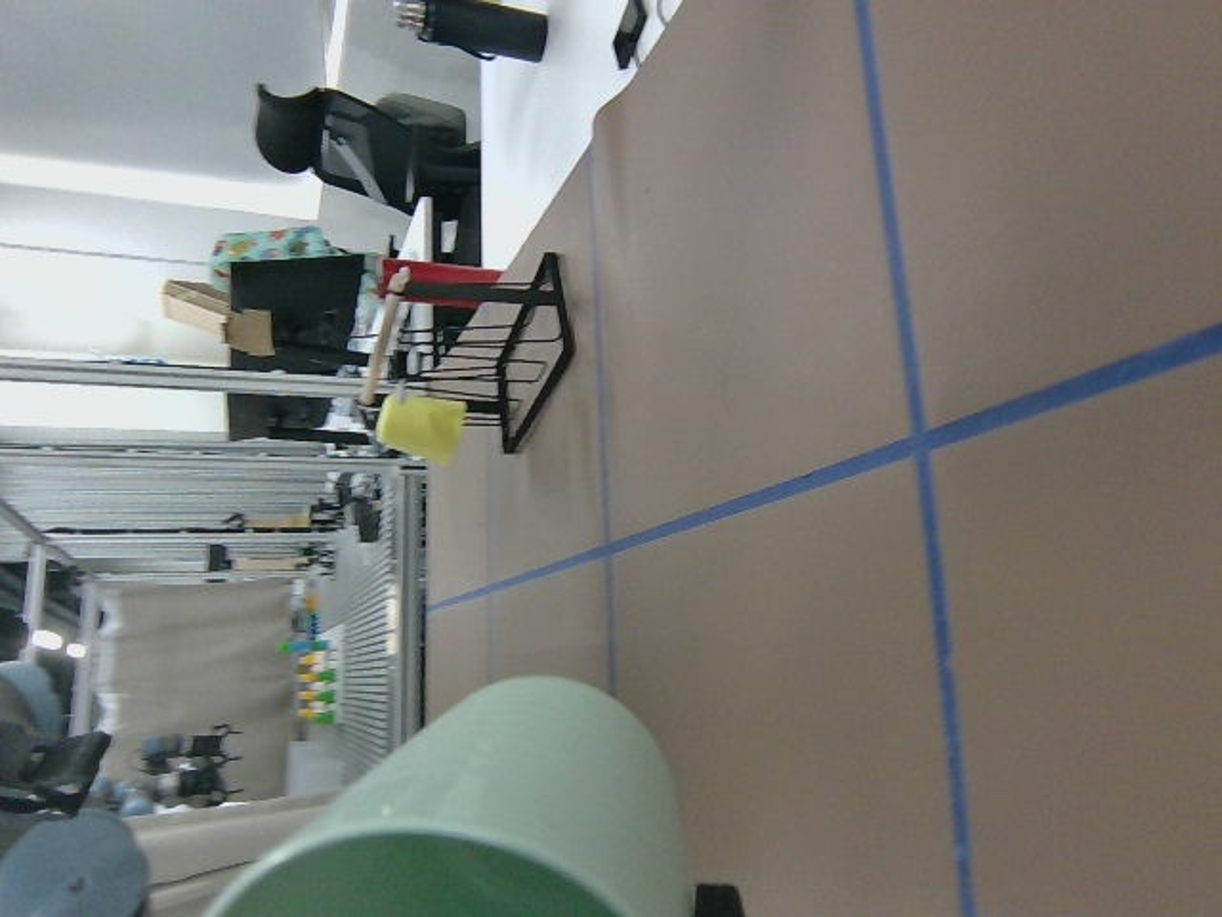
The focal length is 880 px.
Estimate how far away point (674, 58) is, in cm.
68.8
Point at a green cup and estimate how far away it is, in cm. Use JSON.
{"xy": [527, 807], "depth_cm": 12.4}
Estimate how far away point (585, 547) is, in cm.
84.0
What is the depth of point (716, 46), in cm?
62.6
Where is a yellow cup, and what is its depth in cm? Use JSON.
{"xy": [417, 425], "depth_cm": 97.3}
